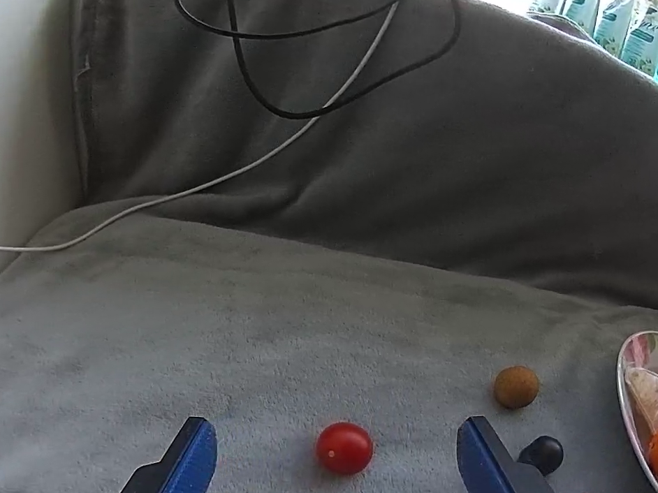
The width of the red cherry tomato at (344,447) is 2.5 cm.
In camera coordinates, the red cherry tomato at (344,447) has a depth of 18.2 cm.
